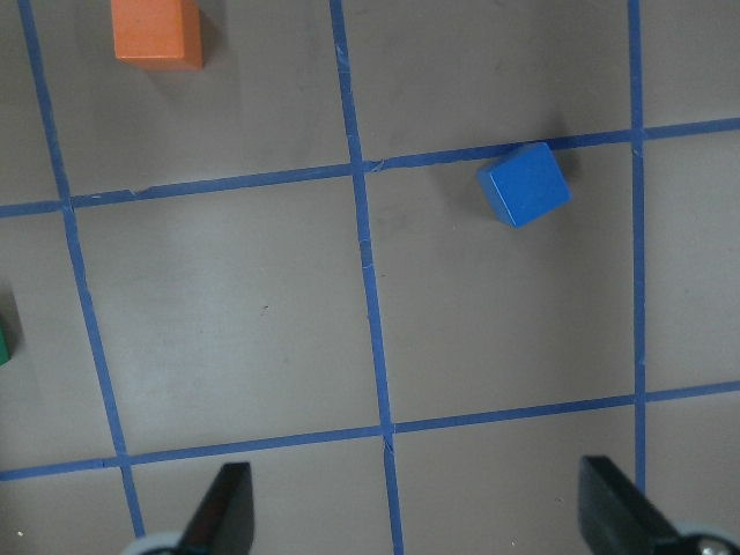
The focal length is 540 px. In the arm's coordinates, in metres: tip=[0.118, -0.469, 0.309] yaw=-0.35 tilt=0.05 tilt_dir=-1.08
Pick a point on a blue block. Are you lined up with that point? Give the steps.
Blue block: at (525, 185)
Spot straight below the gripper: (376, 296)
Offset right in the picture ≈ 0.112 m
Offset up in the picture ≈ 0.092 m
Picture right, in the arm's axes = (cos(yaw), sin(yaw)) = (cos(-0.35), sin(-0.35)) = (0.939, -0.343)
Picture up, in the arm's axes = (-sin(yaw), cos(yaw)) = (0.343, 0.939)
Move = offset right · picture right + offset up · picture up = 0.112 · (0.939, -0.343) + 0.092 · (0.343, 0.939) = (0.137, 0.048) m
Goal = tip + move = (0.118, -0.469) + (0.137, 0.048) = (0.255, -0.421) m
Distance to move = √(0.137² + 0.048²) = 0.145 m
Lined up (within 0.02 m)? 0.145 ≥ 0.02, so no
